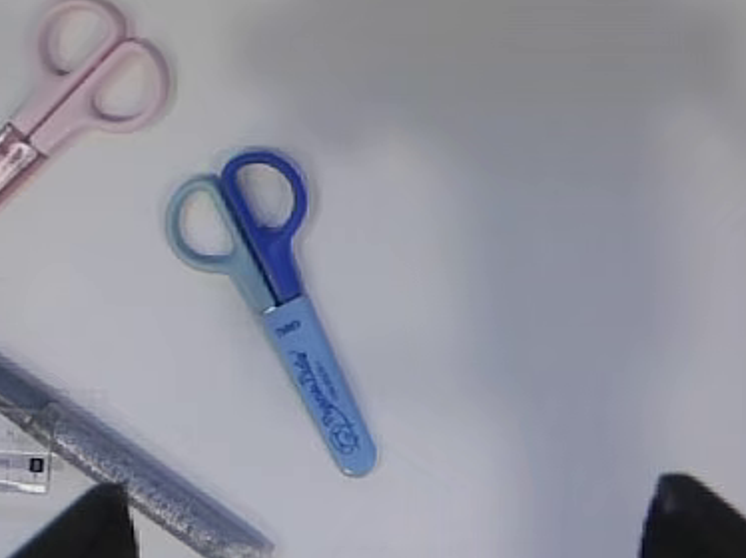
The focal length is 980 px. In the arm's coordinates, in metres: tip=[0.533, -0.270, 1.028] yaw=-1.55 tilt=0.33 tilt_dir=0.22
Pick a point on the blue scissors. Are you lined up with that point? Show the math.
Blue scissors: at (258, 260)
Spot straight below the gripper: (416, 305)
Offset right in the image ≈ -0.056 m
Offset up in the image ≈ 0.017 m
Image right, in the arm's axes = (cos(yaw), sin(yaw)) = (cos(-1.55), sin(-1.55)) = (0.021, -1.000)
Image up, in the arm's axes = (-sin(yaw), cos(yaw)) = (1.000, 0.021)
Move = offset right × image right + offset up × image up = -0.056 × (0.021, -1.000) + 0.017 × (1.000, 0.021) = (0.016, 0.056) m
Target = tip + move = (0.533, -0.270) + (0.016, 0.056) = (0.549, -0.214) m
Distance to move = √(0.016² + 0.056²) = 0.058 m
Lined up (within 0.02 m)? 0.058 ≥ 0.02, so no
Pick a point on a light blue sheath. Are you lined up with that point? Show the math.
Light blue sheath: at (294, 327)
Spot straight below the gripper: (416, 305)
Offset right in the image ≈ -0.043 m
Offset up in the image ≈ -0.007 m
Image right, in the arm's axes = (cos(yaw), sin(yaw)) = (cos(-1.55), sin(-1.55)) = (0.021, -1.000)
Image up, in the arm's axes = (-sin(yaw), cos(yaw)) = (1.000, 0.021)
Move = offset right × image right + offset up × image up = -0.043 × (0.021, -1.000) + (-0.007) × (1.000, 0.021) = (-0.008, 0.043) m
Target = tip + move = (0.533, -0.270) + (-0.008, 0.043) = (0.525, -0.227) m
Distance to move = √((-0.008)² + 0.043²) = 0.044 m
Lined up (within 0.02 m)? 0.044 ≥ 0.02, so no
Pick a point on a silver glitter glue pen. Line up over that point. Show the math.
Silver glitter glue pen: at (44, 417)
Spot straight below the gripper: (416, 305)
Offset right in the image ≈ -0.133 m
Offset up in the image ≈ -0.039 m
Image right, in the arm's axes = (cos(yaw), sin(yaw)) = (cos(-1.55), sin(-1.55)) = (0.021, -1.000)
Image up, in the arm's axes = (-sin(yaw), cos(yaw)) = (1.000, 0.021)
Move = offset right × image right + offset up × image up = -0.133 × (0.021, -1.000) + (-0.039) × (1.000, 0.021) = (-0.042, 0.132) m
Target = tip + move = (0.533, -0.270) + (-0.042, 0.132) = (0.491, -0.138) m
Distance to move = √((-0.042)² + 0.132²) = 0.139 m
Lined up before the move (within 0.02 m)? 0.139 ≥ 0.02, so no
